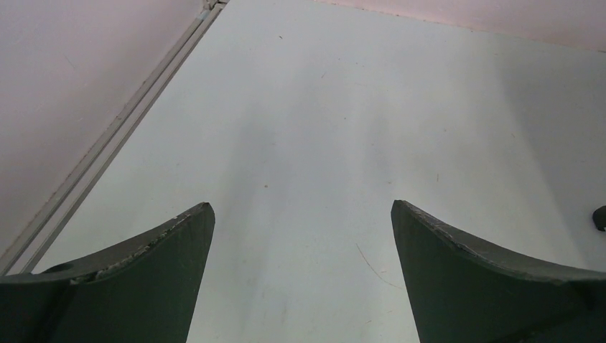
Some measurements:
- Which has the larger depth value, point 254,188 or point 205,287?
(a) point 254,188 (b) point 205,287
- a
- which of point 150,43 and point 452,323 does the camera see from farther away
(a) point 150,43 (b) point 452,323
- a
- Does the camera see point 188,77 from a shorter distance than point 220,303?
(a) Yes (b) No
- b
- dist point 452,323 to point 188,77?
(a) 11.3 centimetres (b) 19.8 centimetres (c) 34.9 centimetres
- c
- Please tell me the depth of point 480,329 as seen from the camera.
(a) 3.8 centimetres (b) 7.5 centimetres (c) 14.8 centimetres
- b
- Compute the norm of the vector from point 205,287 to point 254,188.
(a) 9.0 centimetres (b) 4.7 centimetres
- a
